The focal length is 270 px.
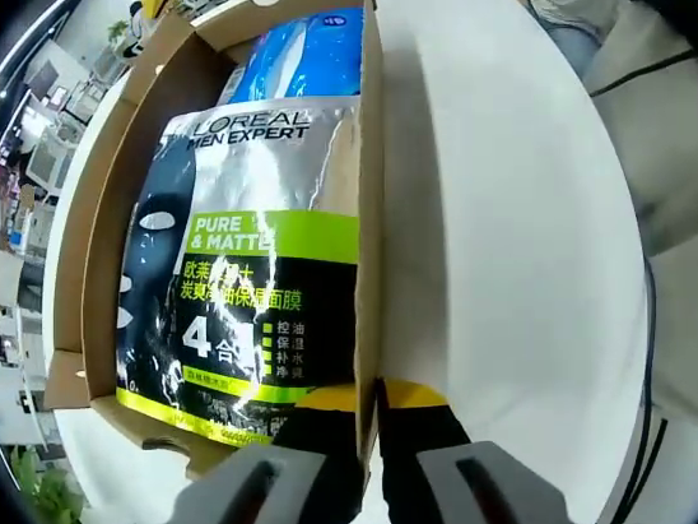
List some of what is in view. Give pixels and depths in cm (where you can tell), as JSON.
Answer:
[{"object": "white bench", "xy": [503, 233], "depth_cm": 13.6}, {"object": "shoe box", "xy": [96, 245]}, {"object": "black-and-green mask pouch", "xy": [242, 270], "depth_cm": 9.4}, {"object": "blue pouch", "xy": [306, 60], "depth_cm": 12.1}]

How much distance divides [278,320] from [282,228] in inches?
1.29

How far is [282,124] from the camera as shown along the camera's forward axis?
0.107 metres

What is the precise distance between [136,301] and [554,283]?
0.219 meters

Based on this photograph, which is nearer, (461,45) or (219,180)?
(219,180)

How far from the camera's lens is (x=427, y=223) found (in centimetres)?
14.9

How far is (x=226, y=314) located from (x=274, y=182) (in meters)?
0.054

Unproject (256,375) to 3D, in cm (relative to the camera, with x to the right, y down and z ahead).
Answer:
(-3.4, 4.1, 8.8)

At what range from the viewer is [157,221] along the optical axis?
0.102 meters

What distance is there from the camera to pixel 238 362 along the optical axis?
89 mm

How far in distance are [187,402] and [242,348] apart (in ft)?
0.131

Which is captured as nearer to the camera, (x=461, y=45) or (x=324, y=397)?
(x=324, y=397)

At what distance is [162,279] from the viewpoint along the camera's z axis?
9.6cm

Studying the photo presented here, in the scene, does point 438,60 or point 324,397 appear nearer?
point 324,397

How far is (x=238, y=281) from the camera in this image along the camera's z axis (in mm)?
93

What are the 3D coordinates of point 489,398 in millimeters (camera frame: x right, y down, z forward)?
(77, 76, 121)

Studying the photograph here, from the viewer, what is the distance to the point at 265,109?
11.1 centimetres

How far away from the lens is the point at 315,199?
9.9 cm
